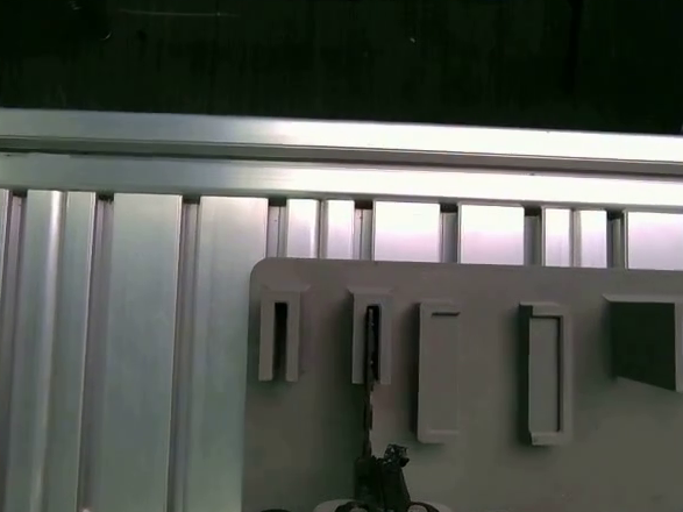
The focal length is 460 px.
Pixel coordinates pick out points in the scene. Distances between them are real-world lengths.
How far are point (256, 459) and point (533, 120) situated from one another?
1.049 metres

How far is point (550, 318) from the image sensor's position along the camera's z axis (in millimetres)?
196

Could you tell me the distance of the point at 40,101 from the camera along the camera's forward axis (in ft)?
3.299

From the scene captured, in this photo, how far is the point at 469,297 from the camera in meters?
0.204

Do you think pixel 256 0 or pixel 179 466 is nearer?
pixel 179 466

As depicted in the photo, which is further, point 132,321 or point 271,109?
point 271,109

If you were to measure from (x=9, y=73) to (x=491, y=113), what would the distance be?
106.9 centimetres

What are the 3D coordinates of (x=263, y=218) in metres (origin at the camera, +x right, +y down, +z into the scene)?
(-0.035, -0.017, 0.209)

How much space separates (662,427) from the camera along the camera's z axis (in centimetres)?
20.5

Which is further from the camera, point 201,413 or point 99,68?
point 99,68

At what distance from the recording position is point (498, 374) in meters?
0.202

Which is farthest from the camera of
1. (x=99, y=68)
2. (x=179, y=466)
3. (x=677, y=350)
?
(x=99, y=68)

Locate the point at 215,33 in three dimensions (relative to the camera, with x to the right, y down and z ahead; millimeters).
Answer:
(-278, -494, 1024)

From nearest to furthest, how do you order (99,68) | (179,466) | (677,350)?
1. (677,350)
2. (179,466)
3. (99,68)

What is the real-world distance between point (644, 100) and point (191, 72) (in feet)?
3.387

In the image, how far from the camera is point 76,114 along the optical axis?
0.677ft

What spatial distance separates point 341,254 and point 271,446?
0.089m

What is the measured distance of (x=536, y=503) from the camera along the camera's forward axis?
0.200 m

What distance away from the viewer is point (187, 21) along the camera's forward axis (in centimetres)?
102.4

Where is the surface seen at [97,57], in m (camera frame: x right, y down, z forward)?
(-0.538, -0.437, 1.012)

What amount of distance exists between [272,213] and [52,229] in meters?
0.098

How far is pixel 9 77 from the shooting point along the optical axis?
1.005 meters

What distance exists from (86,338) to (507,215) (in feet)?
0.651
